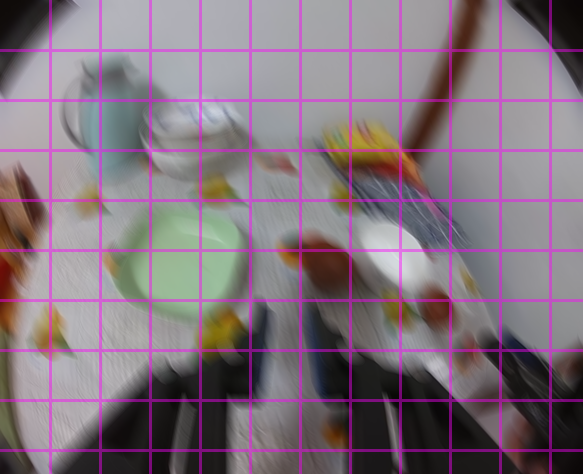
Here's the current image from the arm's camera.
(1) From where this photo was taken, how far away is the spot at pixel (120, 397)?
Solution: 5.6 inches
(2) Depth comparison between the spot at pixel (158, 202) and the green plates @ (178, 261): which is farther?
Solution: the spot at pixel (158, 202)
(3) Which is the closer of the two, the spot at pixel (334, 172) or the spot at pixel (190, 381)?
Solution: the spot at pixel (190, 381)
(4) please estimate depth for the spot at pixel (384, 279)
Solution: 10.0 inches
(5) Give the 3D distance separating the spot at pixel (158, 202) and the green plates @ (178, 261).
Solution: 5.3 inches
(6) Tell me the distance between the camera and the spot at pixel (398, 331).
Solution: 10.7 inches
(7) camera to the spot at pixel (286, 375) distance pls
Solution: 8.3 inches
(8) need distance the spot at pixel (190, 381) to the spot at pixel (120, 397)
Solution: 7.3 inches
